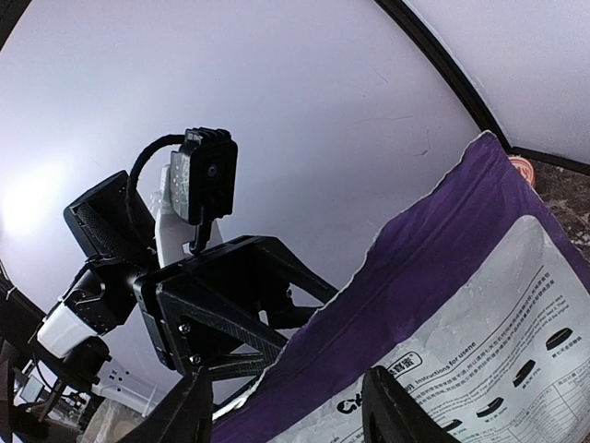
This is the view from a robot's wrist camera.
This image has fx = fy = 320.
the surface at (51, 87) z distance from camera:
44.8cm.
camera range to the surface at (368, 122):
54.0cm.
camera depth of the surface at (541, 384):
12.0cm.
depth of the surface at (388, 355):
13.5cm.
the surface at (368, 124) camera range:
54.2cm.
